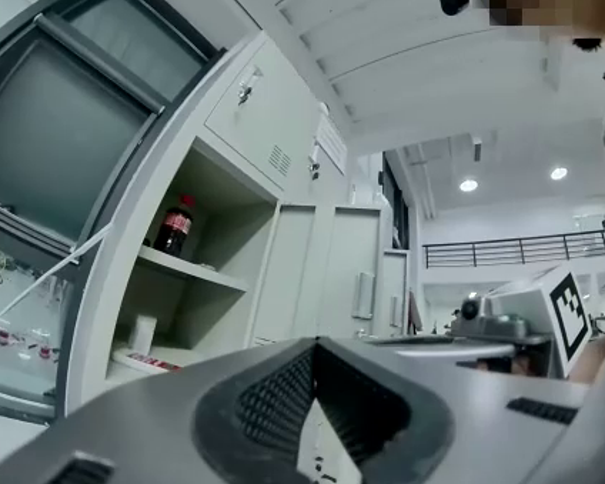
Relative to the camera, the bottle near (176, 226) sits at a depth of 17.0 in.
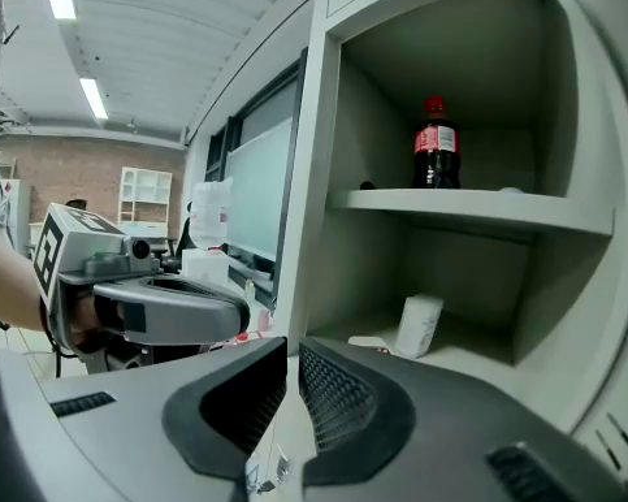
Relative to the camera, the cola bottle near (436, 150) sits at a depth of 8.2 in.
